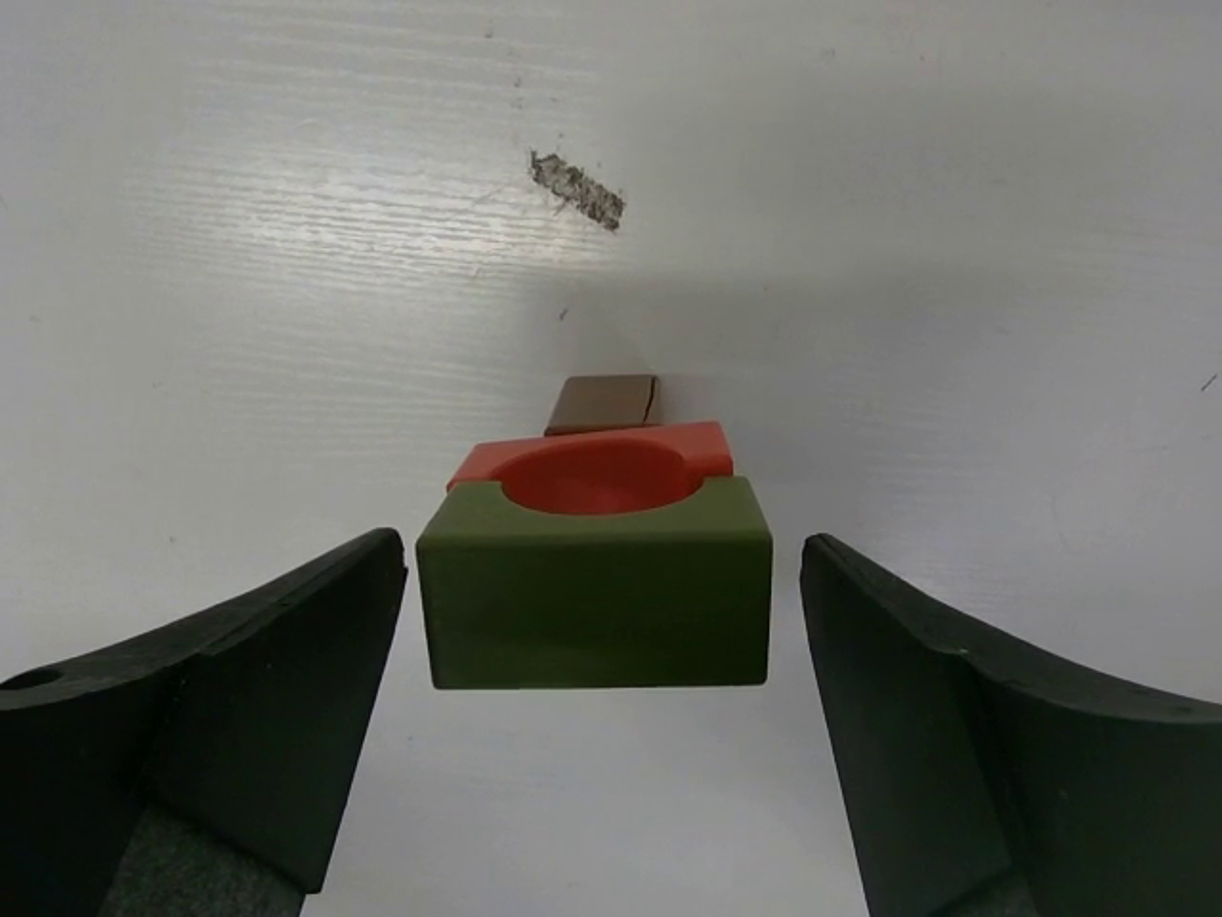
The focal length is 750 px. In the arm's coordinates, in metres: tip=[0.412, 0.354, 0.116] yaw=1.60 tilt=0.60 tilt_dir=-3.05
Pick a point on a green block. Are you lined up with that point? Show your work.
Green block: at (541, 600)
Going straight down, the gripper lands at: (598, 549)
Error right in the image ≈ -0.008 m
Error up in the image ≈ 0.000 m
Image right, in the arm's axes = (cos(yaw), sin(yaw)) = (cos(1.60), sin(1.60)) = (-0.029, 1.000)
Image up, in the arm's axes = (-sin(yaw), cos(yaw)) = (-1.000, -0.029)
Move = error right * image right + error up * image up = -0.008 * (-0.029, 1.000) + 0.000 * (-1.000, -0.029) = (0.000, -0.008) m
Target = tip + move = (0.412, 0.354) + (0.000, -0.008) = (0.412, 0.346) m
Length of the move = sqrt(0.000^2 + (-0.008)^2) = 0.008 m
Lined up (within 0.02 m)? 0.008 < 0.02, so yes
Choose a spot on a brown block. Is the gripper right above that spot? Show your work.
Brown block: at (596, 402)
Going straight down, the gripper lands at: (598, 549)
Error right in the image ≈ -0.007 m
Error up in the image ≈ 0.016 m
Image right, in the arm's axes = (cos(yaw), sin(yaw)) = (cos(1.60), sin(1.60)) = (-0.029, 1.000)
Image up, in the arm's axes = (-sin(yaw), cos(yaw)) = (-1.000, -0.029)
Move = error right * image right + error up * image up = -0.007 * (-0.029, 1.000) + 0.016 * (-1.000, -0.029) = (-0.016, -0.007) m
Target = tip + move = (0.412, 0.354) + (-0.016, -0.007) = (0.396, 0.347) m
Length of the move = sqrt((-0.016)^2 + (-0.007)^2) = 0.017 m
Lined up (within 0.02 m)? 0.017 < 0.02, so yes
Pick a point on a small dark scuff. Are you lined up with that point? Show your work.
Small dark scuff: at (554, 172)
Going straight down, the gripper lands at: (598, 549)
Error right in the image ≈ -0.021 m
Error up in the image ≈ 0.078 m
Image right, in the arm's axes = (cos(yaw), sin(yaw)) = (cos(1.60), sin(1.60)) = (-0.029, 1.000)
Image up, in the arm's axes = (-sin(yaw), cos(yaw)) = (-1.000, -0.029)
Move = error right * image right + error up * image up = -0.021 * (-0.029, 1.000) + 0.078 * (-1.000, -0.029) = (-0.077, -0.023) m
Target = tip + move = (0.412, 0.354) + (-0.077, -0.023) = (0.335, 0.331) m
Length of the move = sqrt((-0.077)^2 + (-0.023)^2) = 0.080 m
Lined up (within 0.02 m)? 0.080 >= 0.02, so no
